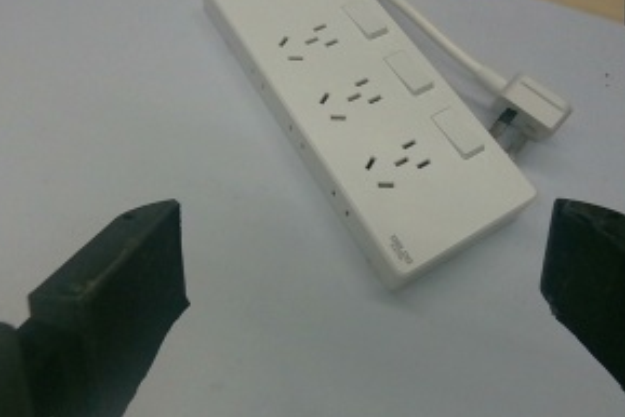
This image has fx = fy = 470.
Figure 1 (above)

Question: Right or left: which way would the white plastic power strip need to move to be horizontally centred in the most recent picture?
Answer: left

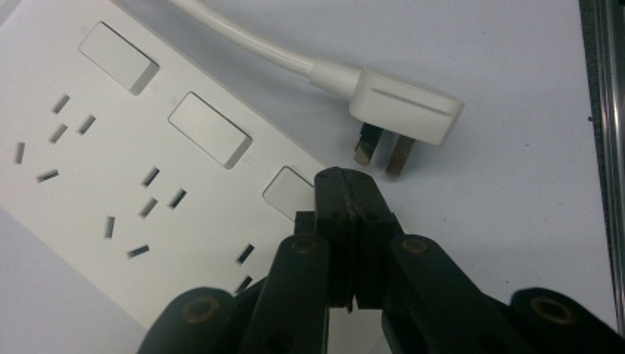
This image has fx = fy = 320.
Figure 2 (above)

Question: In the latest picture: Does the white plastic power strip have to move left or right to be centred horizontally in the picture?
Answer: right

